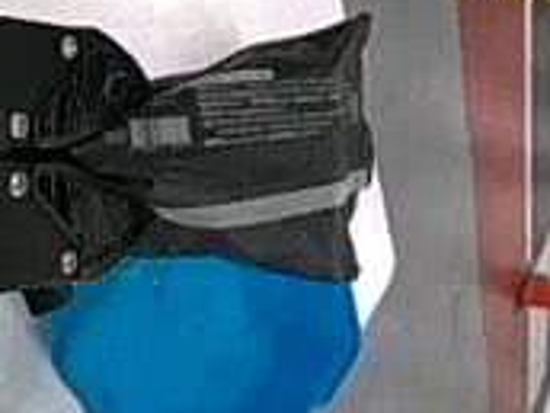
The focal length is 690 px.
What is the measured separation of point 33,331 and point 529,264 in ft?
16.433

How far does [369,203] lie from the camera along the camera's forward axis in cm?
79.4

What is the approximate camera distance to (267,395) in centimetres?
64.4

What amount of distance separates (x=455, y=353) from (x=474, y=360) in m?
0.467

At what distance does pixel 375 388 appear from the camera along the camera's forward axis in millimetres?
3139

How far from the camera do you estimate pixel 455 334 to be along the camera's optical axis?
154.59 inches

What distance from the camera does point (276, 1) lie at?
1.842 feet

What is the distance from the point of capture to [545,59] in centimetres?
401.9

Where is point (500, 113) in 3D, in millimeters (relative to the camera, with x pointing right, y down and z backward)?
(1218, -500, -3592)

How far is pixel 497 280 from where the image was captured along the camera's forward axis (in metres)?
4.379

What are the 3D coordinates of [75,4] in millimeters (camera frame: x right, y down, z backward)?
(-115, -119, -416)

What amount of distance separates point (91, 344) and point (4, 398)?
0.308 ft

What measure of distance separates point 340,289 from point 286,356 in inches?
3.51

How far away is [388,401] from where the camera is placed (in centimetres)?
330.6

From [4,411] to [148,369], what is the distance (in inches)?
5.01

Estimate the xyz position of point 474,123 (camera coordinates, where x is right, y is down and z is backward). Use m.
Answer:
(0.994, -0.413, -3.325)

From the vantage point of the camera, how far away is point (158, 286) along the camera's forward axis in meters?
0.557
